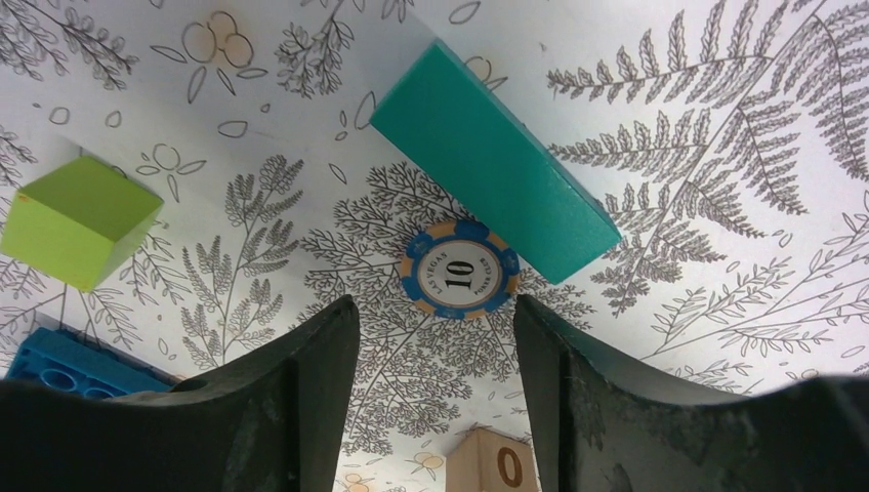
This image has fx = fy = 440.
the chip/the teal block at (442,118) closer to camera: the teal block
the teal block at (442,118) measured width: 1.0 inches
